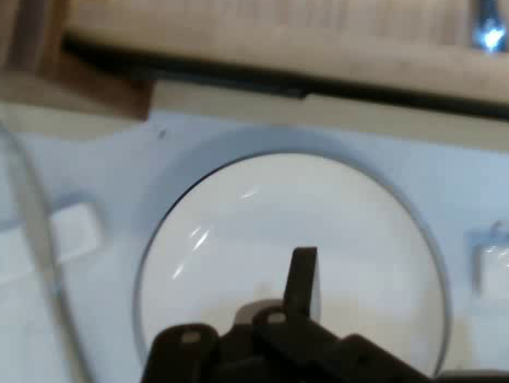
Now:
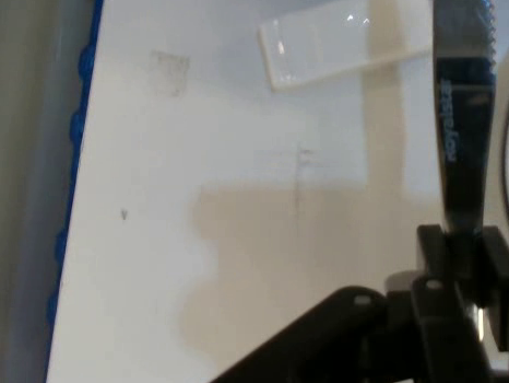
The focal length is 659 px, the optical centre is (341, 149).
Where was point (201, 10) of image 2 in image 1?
out of view
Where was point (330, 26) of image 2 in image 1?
[21, 245]
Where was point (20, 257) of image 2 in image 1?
out of view
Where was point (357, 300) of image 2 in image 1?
on the gripper
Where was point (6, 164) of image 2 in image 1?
out of view
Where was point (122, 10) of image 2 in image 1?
out of view
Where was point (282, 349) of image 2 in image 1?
on the gripper
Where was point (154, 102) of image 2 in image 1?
out of view
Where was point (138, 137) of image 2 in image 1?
out of view
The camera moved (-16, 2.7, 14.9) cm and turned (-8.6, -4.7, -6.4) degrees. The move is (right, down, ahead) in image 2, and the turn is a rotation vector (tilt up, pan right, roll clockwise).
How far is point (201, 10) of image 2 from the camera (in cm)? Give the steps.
Same point in image 1: out of view, so can't triangulate
Estimated depth ≈ 30.5 cm
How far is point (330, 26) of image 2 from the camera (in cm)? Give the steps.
Same point in image 1: (21, 245)
Lens distortion: small
With the camera's turn undone = (21, 245) rotated by (8.6, 4.7, 6.4) degrees = (84, 112)
Shift in x = 84 − 330 = -246 px
Pixels from centre = 84 − 341 = -257 px
Depth = (focal length × move right − pixels from centre × move ahead) / shift = (659 × (-16) − (-257) × 14.9) / (-246) = (-10544 − (-3829.3)) / (-246) = -6714.7 / (-246) = 27.3 cm
